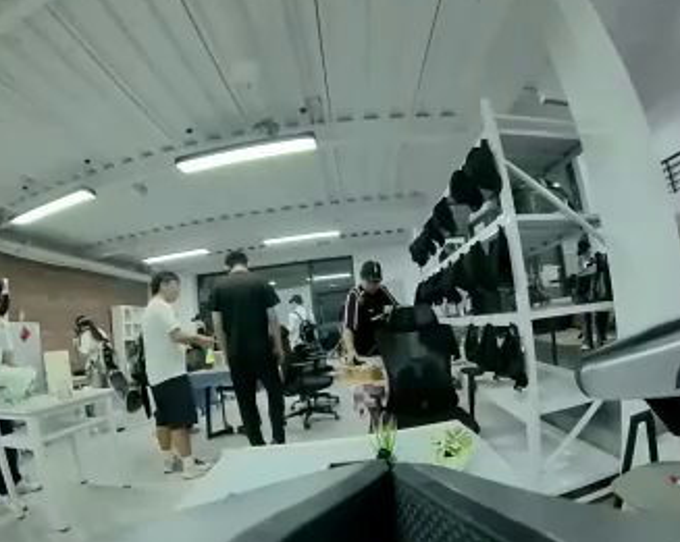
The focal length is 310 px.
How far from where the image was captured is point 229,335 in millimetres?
2184

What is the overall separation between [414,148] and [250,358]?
264.8 centimetres

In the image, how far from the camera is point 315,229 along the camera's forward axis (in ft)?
15.040

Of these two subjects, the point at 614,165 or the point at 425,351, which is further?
the point at 425,351

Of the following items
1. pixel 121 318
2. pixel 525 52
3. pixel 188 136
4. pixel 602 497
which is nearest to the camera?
pixel 602 497

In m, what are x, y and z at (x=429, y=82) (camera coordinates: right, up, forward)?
(0.663, 1.524, 2.286)

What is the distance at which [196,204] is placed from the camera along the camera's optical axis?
4.040 meters

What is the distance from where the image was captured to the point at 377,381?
204.8 cm

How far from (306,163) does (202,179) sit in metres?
1.175

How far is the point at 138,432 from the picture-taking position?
3233 mm

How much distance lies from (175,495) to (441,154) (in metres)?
4.035

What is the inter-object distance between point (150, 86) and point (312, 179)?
2.100m

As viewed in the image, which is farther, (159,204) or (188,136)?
(159,204)

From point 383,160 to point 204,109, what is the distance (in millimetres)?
1933

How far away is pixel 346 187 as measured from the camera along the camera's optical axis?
4.132 metres

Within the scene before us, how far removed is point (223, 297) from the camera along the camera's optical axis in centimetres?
219.7

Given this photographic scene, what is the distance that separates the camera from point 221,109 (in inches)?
94.94

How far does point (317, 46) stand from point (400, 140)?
1.139m

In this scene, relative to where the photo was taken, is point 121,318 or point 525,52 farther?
point 121,318

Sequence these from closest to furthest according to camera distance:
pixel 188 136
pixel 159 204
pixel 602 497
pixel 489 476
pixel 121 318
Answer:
1. pixel 489 476
2. pixel 602 497
3. pixel 188 136
4. pixel 159 204
5. pixel 121 318

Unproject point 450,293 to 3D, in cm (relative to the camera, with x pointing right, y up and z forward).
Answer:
(69.1, -13.6, 189.2)

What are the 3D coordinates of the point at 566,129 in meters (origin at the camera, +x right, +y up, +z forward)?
(1.050, 0.717, 1.234)

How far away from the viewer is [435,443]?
0.502 meters
